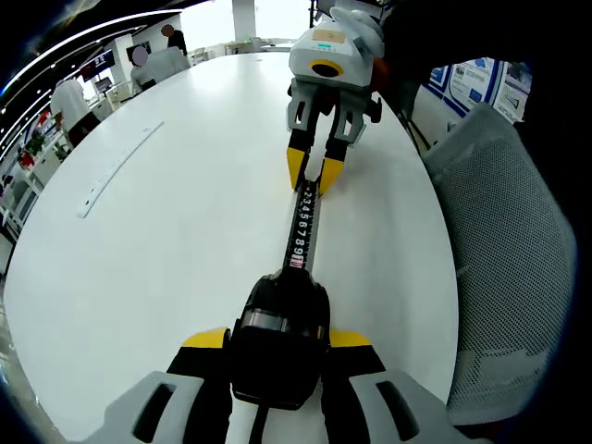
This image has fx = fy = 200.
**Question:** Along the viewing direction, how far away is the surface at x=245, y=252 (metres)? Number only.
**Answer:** 0.190

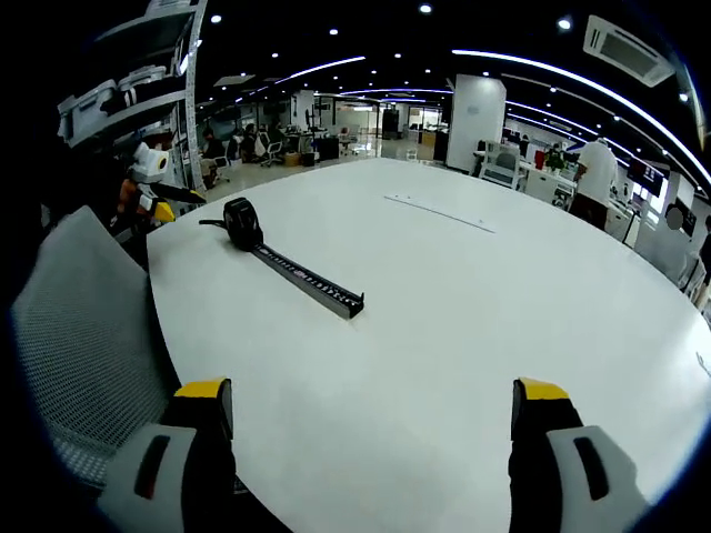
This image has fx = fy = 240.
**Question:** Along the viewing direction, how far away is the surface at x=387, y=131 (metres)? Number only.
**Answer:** 5.715

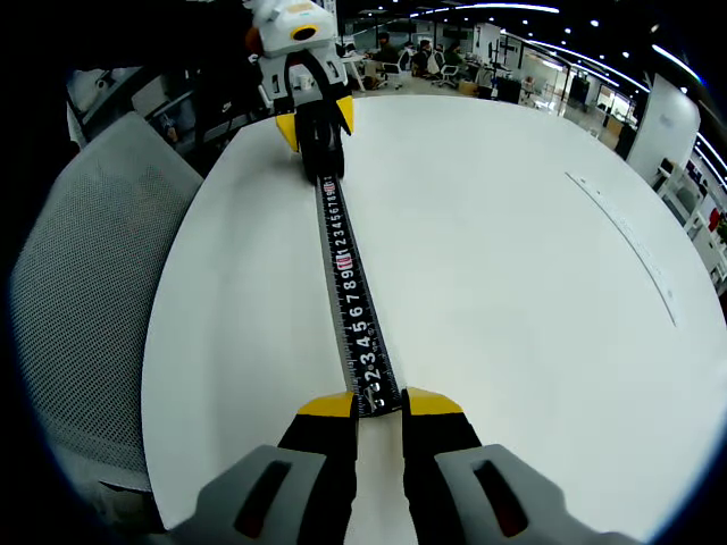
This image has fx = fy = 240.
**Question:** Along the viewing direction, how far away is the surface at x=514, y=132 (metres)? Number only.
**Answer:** 0.365

